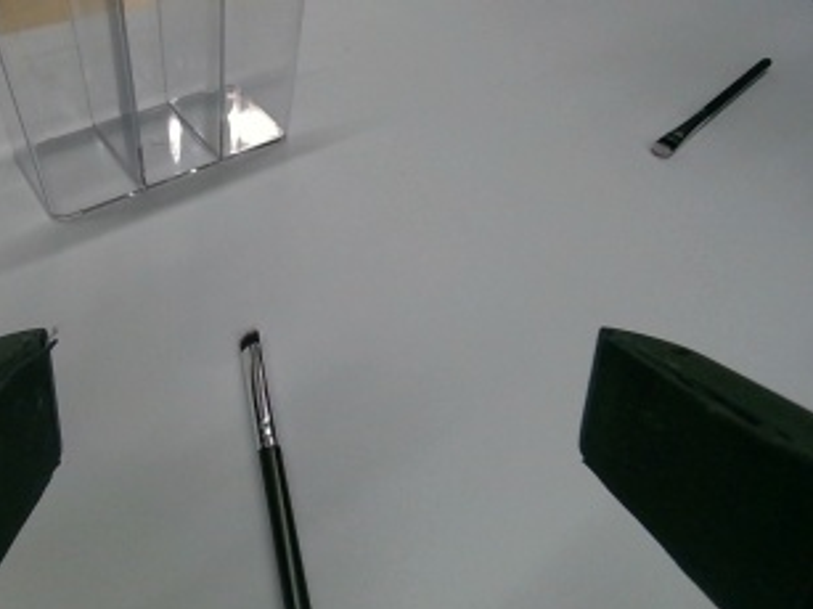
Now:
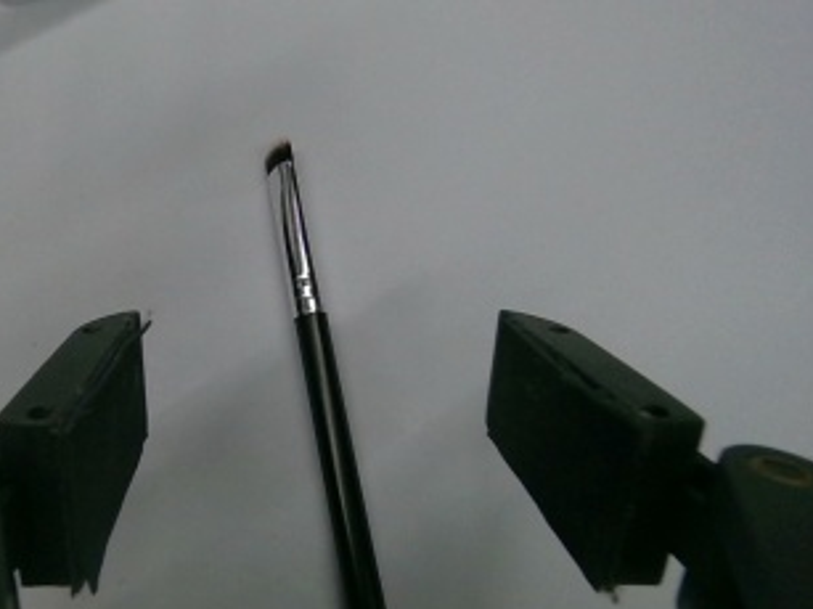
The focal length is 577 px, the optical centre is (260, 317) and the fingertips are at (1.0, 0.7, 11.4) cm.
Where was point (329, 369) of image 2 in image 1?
[283, 485]
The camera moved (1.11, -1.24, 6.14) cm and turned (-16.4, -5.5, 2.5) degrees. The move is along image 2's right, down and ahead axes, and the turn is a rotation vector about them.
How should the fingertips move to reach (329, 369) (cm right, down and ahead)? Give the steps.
In image 1: (283, 485)
Lens distortion: small
Without the rotation = (283, 485) rotated by (16.4, 5.5, -2.5) degrees = (341, 314)
Parallax in y = 314 - 369 = -55 px
Pixels from centre = 314 - 317 = -3 px
Depth = (focal length * move down - pixels from centre * move ahead) / parallax = (577 * (-1.24) - (-3) * 6.14) / (-55) = (-715.48 - (-18.42)) / (-55) = -697.06 / (-55) = 12.7 cm
Right of the camera = (x - centre x) * depth / focal length = (329 - 260) * 12.7 / 577 = 1.5 cm
Down from the camera = (y - centre y) * depth / focal length = (369 - 317) * 12.7 / 577 = 1.1 cm
Offset = (right, down, depth) - fingertips = (1.5, 1.1, 12.7) - (1.0, 0.7, 11.4) = (0.5, 0.4, 1.3) cm
Would closing now pinch that exact spot? maybe
